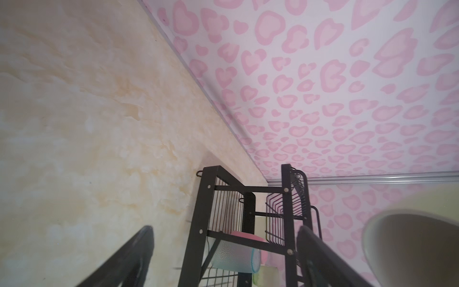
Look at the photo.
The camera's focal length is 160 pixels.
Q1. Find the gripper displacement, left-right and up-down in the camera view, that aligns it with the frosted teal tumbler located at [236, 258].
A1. Adjust 34 millimeters to the right and 314 millimeters down.

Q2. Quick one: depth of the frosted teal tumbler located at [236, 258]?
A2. Roughly 384 millimeters.

